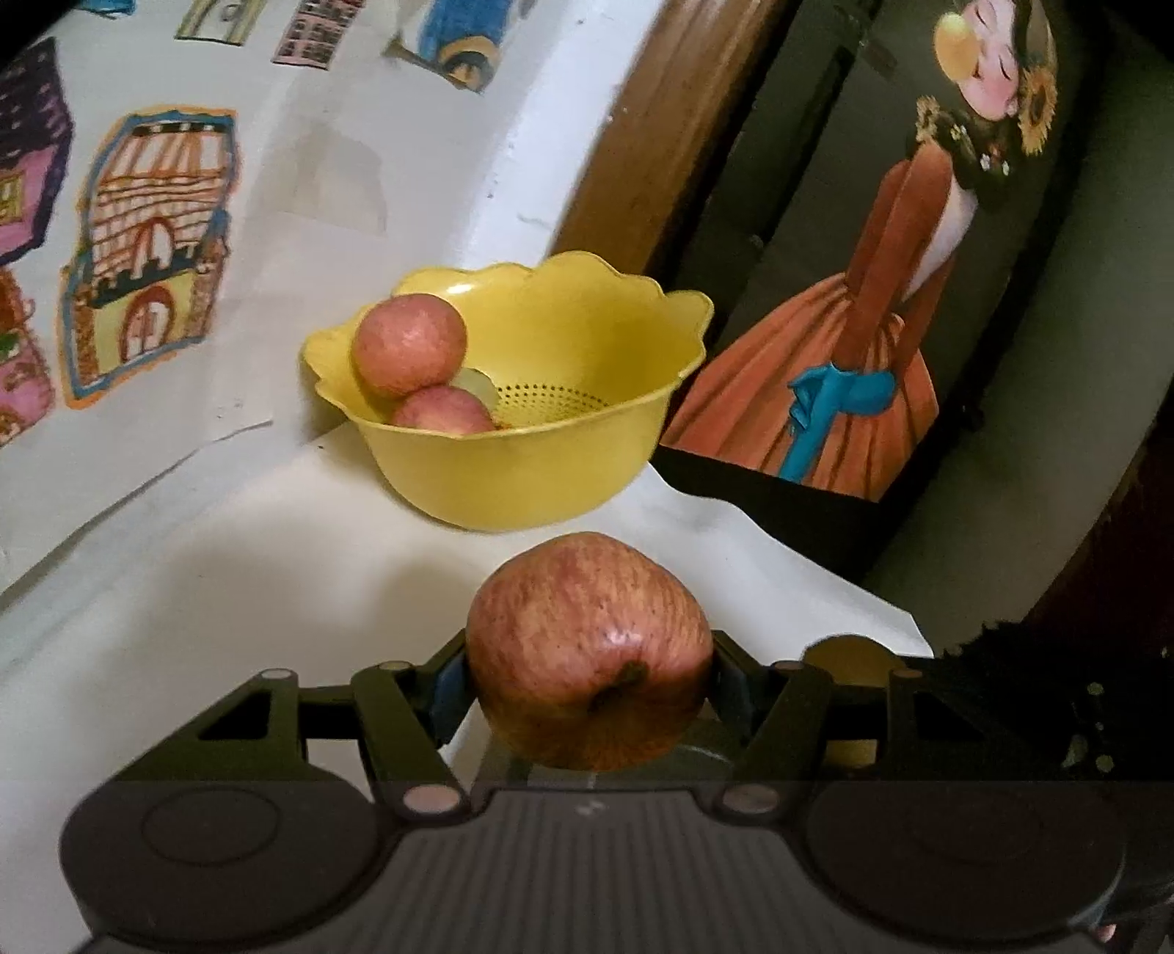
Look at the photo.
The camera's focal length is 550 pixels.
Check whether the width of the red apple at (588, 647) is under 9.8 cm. yes
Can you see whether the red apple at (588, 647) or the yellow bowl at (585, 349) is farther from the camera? the yellow bowl
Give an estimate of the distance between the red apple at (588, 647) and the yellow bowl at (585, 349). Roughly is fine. 28 cm
